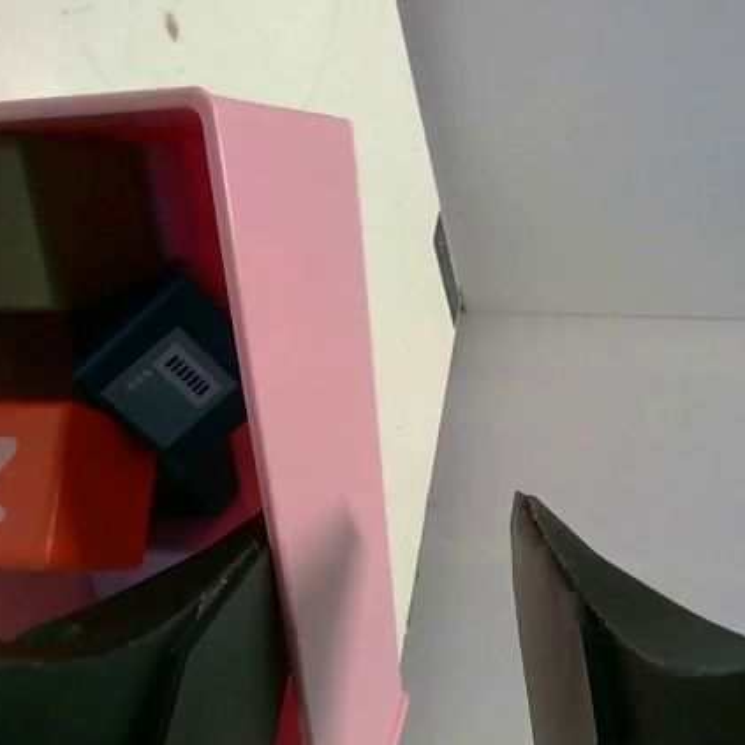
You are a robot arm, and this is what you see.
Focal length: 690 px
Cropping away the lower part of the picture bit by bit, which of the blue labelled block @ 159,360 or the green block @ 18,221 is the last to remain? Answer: The green block
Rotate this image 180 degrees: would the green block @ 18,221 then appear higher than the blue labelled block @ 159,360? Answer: No
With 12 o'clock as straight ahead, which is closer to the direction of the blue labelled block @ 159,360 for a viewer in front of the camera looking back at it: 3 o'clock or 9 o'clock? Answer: 3 o'clock
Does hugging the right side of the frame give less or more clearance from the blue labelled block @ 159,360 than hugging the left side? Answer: More
